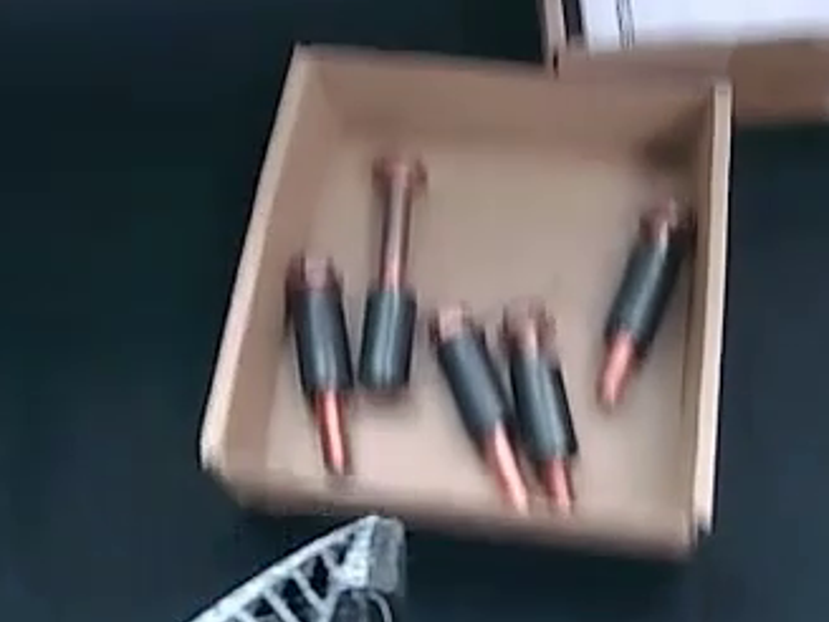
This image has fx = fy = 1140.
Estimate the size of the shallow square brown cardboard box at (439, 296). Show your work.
True size ≈ 15.9 cm
Opposite edges: (236, 278), (721, 323)
Size in pixels = sqrt((721 - 236)^2 + (323 - 278)^2) = 487 px
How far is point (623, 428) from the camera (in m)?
0.394
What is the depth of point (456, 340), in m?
0.401
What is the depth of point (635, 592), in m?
0.376
